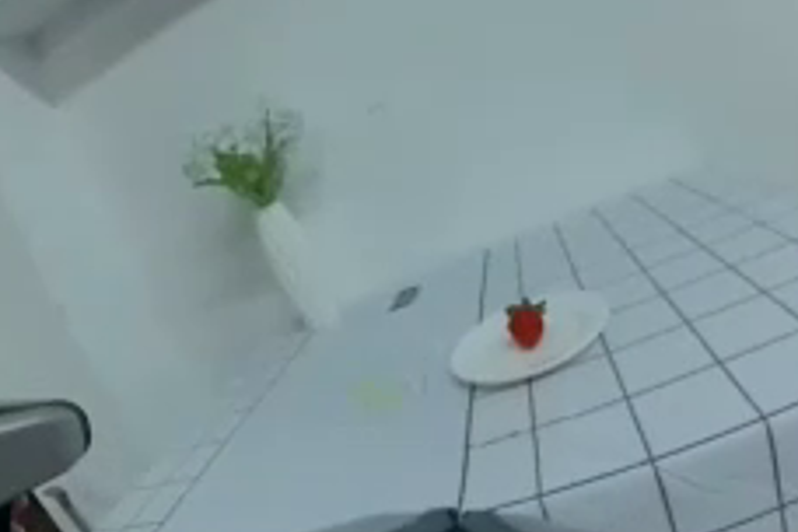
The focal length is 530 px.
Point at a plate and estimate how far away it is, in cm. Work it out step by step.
Pixel: (484, 358)
Edges: (454, 364), (606, 313)
Size in pixels = sqrt((606 - 454)^2 + (364 - 313)^2) = 160 px
Real size: about 14.7 cm
Distance = focal length * real size / size in pixels = 530 * 14.7 / 160 = 48.7 cm
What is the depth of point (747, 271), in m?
0.42
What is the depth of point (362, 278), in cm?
88.9
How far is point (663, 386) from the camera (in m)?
0.33
